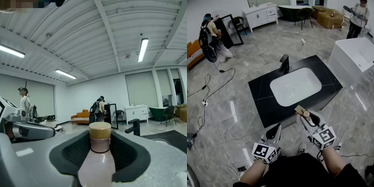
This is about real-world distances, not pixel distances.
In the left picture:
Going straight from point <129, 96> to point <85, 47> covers 2.9 meters.
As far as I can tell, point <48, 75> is 3.4 meters from the camera.
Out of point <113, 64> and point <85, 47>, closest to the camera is point <85, 47>.
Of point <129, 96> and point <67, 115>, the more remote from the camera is point <67, 115>.
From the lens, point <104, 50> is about 2.1 meters away.
